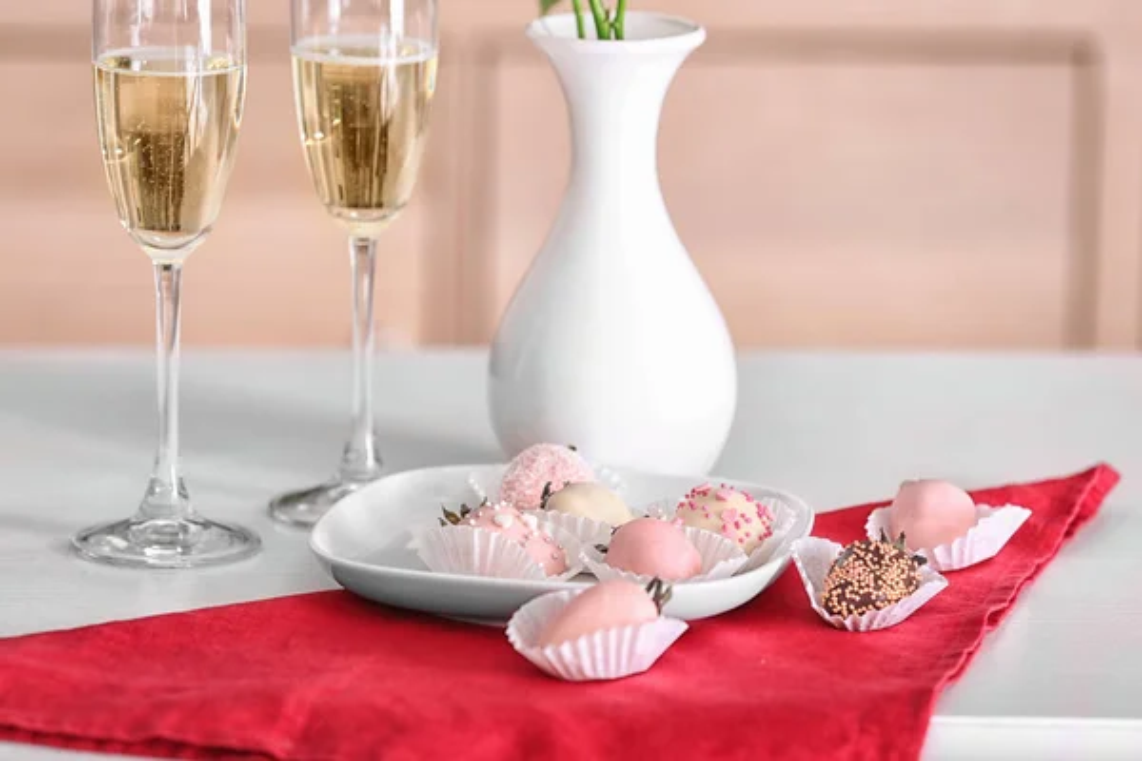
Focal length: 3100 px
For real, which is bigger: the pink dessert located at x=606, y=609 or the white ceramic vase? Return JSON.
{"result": "white ceramic vase"}
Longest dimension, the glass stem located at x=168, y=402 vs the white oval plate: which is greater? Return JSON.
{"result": "white oval plate"}
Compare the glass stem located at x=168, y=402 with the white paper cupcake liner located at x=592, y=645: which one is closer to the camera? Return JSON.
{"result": "white paper cupcake liner"}
